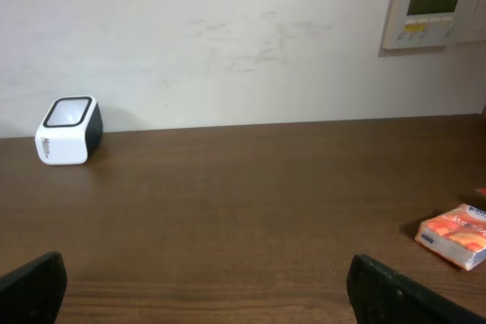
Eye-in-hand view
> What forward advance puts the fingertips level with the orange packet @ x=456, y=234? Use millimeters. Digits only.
166
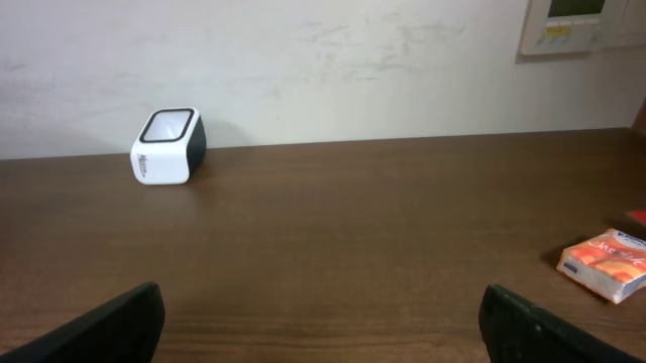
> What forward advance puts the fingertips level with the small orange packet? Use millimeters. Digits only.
165
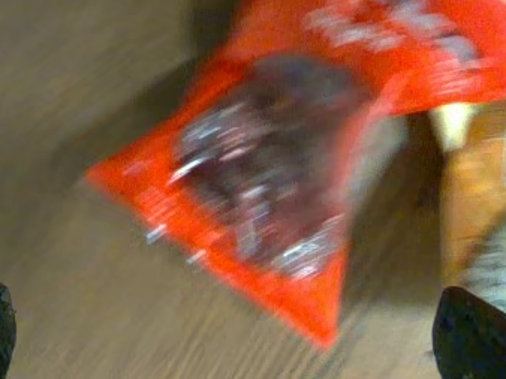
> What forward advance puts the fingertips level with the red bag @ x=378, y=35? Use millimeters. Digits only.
98
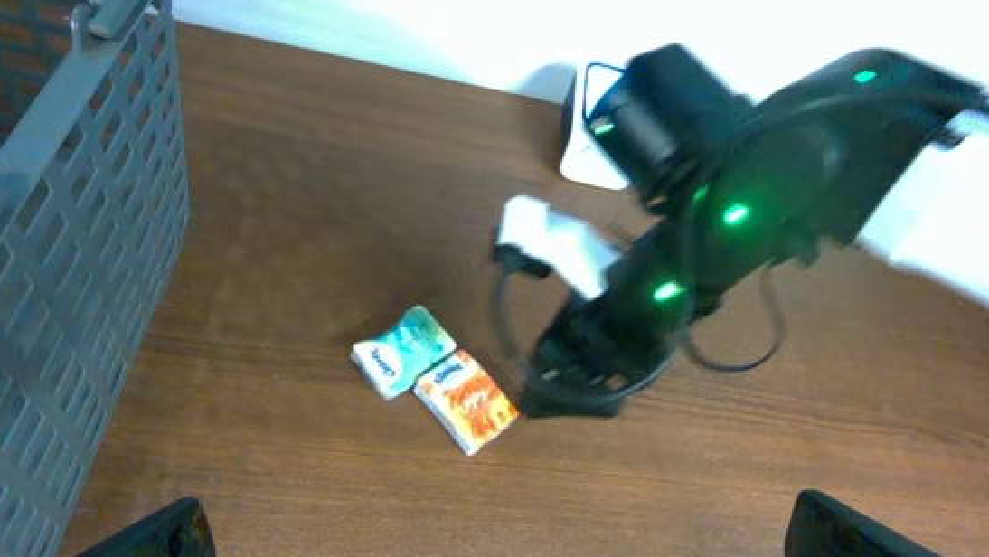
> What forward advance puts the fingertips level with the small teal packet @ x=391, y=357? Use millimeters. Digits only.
350
